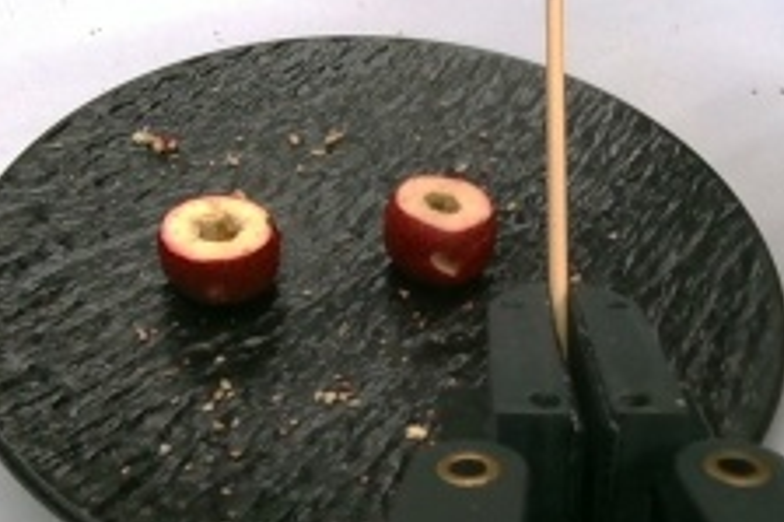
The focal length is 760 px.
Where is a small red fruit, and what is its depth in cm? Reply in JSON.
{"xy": [218, 232], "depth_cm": 19.5}
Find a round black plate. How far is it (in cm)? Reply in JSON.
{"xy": [204, 429], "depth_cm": 16.3}
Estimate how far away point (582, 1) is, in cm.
37.7
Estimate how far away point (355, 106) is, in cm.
25.8
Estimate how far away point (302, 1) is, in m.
0.34
